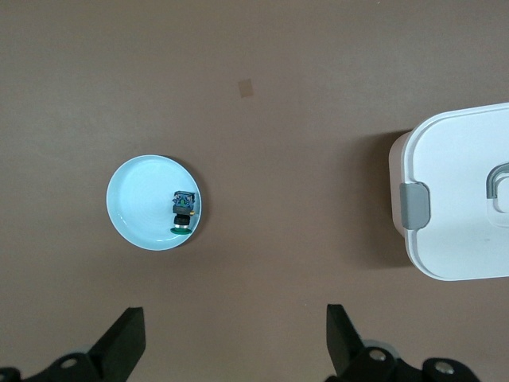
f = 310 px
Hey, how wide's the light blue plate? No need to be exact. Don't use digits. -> nineteen centimetres
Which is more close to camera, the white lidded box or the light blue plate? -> the white lidded box
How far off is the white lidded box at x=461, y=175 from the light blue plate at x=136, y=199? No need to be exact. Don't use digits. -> fifty-four centimetres
